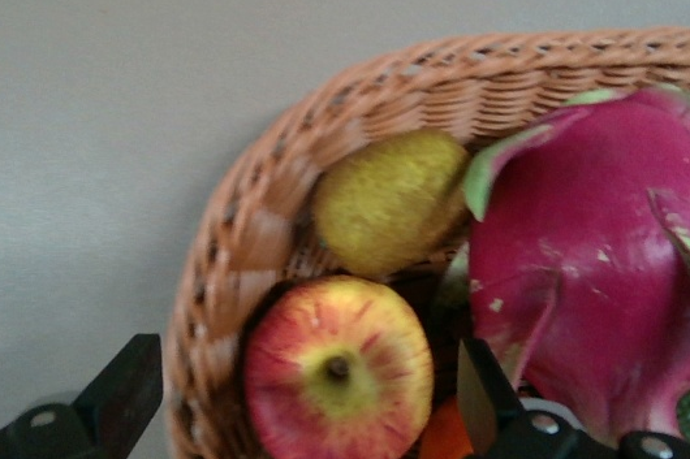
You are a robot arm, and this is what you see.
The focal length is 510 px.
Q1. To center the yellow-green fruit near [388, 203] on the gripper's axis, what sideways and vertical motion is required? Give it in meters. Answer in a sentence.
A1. The sideways and vertical offset from the gripper's axis to the yellow-green fruit near [388, 203] is 0.027 m to the right and 0.051 m up.

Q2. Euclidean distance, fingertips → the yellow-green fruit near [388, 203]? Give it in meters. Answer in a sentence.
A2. Measured at the fingertips, my distance to the yellow-green fruit near [388, 203] is 0.062 m.

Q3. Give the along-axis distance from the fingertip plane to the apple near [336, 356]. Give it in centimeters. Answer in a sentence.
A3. Along where the gripper points, the separation between its tips and the apple near [336, 356] is 1.0 cm.

